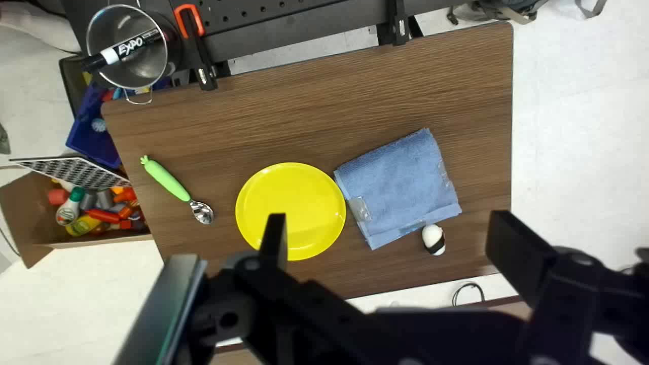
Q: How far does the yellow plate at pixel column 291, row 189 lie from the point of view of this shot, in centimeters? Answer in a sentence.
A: The camera is separated from the yellow plate at pixel column 291, row 189 by 62.6 centimeters.
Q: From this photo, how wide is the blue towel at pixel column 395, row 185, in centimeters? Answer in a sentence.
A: The breadth of the blue towel at pixel column 395, row 185 is about 16.8 centimeters.
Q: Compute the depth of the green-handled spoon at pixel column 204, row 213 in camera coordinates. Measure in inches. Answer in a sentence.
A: The depth of the green-handled spoon at pixel column 204, row 213 is 24.6 inches.
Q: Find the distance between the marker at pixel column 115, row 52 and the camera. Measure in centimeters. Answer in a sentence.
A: The estimated depth of the marker at pixel column 115, row 52 from the camera is 48.8 centimeters.
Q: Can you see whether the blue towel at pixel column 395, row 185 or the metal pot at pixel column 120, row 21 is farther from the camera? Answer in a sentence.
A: Between the blue towel at pixel column 395, row 185 and the metal pot at pixel column 120, row 21, the more distant from the lens is the blue towel.
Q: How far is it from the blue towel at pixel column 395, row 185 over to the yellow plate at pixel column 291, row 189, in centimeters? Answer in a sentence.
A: Going straight from the blue towel at pixel column 395, row 185 to the yellow plate at pixel column 291, row 189 covers 17.4 centimeters.
